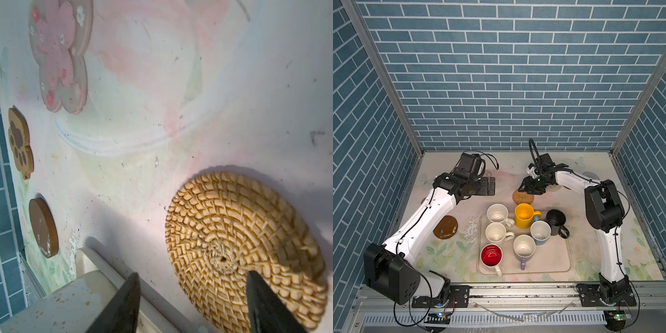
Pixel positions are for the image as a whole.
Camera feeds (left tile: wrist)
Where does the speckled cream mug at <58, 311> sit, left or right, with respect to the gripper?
left
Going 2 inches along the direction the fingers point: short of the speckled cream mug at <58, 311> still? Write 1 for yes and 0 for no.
0
